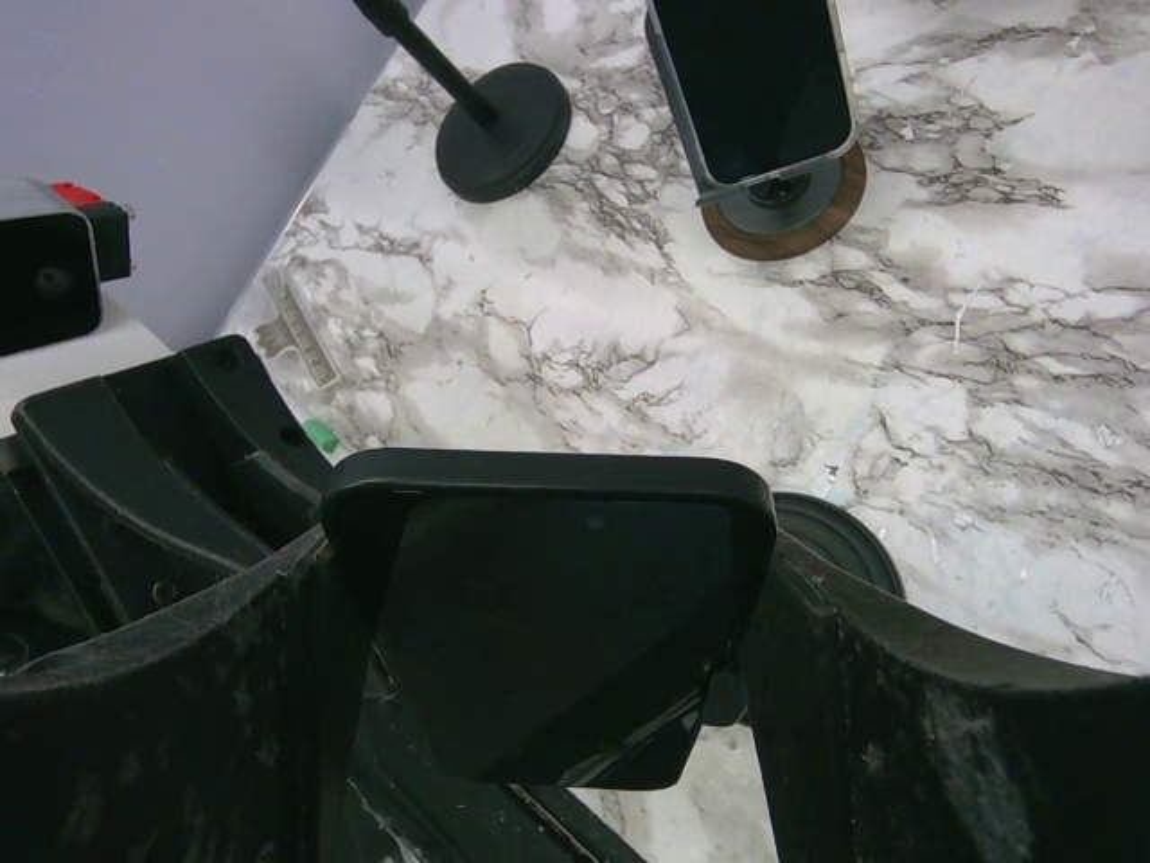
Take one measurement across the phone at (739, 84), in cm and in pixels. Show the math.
Actual size ~ 7.4 cm
Edge pixels: (681, 96), (845, 64)
Size in the image = sqrt((845 - 681)**2 + (96 - 64)**2) = 167 px
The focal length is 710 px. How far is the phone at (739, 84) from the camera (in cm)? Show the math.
Depth = focal length * actual size / size in the image = 710 * 7.4 / 167 = 31.5 cm
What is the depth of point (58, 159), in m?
0.524
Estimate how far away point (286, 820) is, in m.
0.097
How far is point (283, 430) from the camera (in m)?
0.214
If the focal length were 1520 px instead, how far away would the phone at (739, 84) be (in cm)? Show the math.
Depth = focal length * actual size / size in the image = 1520 * 7.4 / 167 = 67.4 cm
